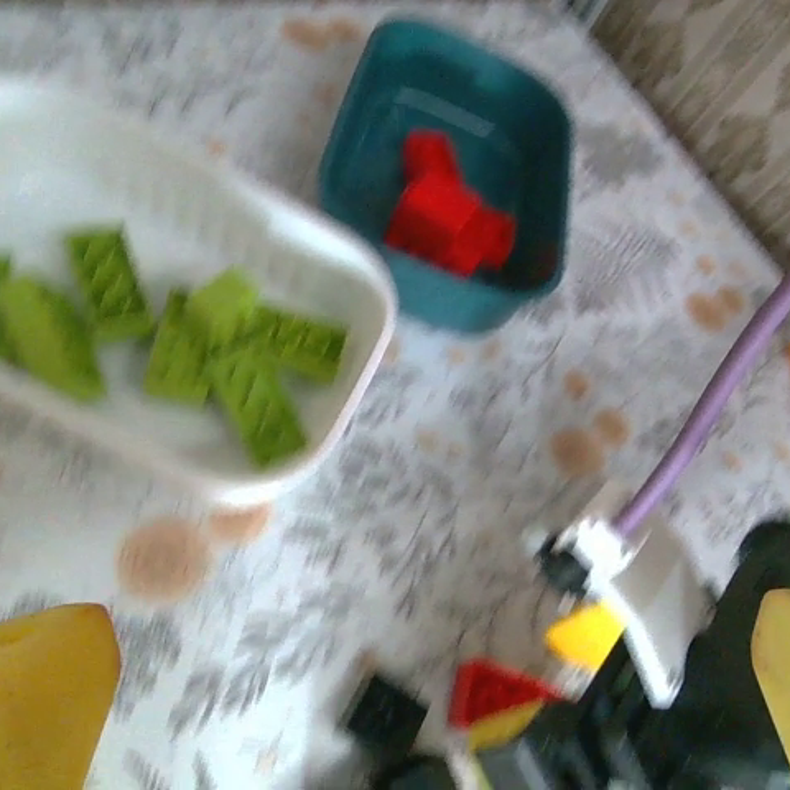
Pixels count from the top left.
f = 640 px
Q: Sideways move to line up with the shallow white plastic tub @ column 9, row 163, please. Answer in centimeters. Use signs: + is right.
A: -23
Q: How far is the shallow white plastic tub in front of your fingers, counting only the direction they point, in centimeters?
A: 30
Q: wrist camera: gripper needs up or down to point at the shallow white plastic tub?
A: up
